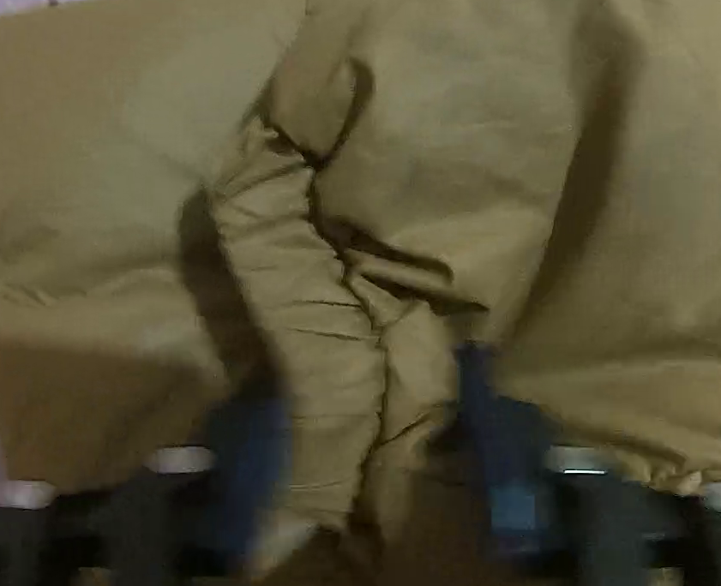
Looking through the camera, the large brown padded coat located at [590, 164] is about 111 millimetres away.
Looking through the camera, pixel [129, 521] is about 66 millimetres away.
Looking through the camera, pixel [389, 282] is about 122 millimetres away.
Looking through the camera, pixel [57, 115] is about 134 millimetres away.
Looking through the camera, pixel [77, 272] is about 131 millimetres away.
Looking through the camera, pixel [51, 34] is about 141 millimetres away.
